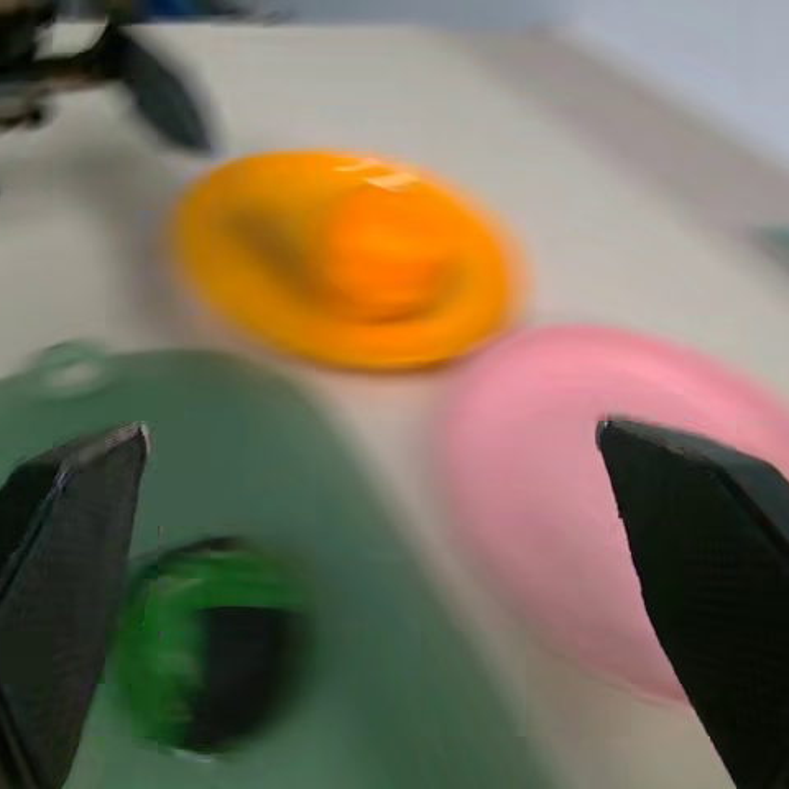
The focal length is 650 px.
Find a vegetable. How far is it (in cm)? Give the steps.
Position in the image: (199, 664)
Edge pixels: (174, 752), (242, 537)
Apparent size = sqrt((242 - 174)^2 + (752 - 537)^2) = 225 px
True size ≈ 6.1 cm
Distance from the camera = focal length * true size / apparent size = 650 * 6.1 / 225 = 17.6 cm
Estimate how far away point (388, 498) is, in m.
0.277
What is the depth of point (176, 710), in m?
0.171
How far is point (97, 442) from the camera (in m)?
0.086
